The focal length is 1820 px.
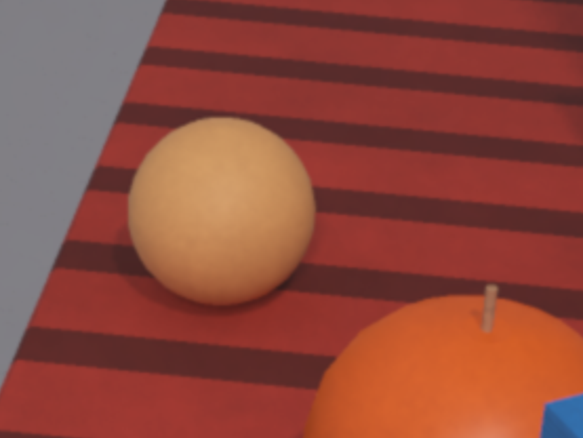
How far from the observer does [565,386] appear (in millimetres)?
377

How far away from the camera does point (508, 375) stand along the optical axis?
1.226 feet

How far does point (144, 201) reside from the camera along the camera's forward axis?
19.41 inches

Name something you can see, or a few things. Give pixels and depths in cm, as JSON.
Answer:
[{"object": "ball", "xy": [222, 211], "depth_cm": 48.3}]

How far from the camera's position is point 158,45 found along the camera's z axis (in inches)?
26.30

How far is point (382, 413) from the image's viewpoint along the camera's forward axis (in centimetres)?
37.5
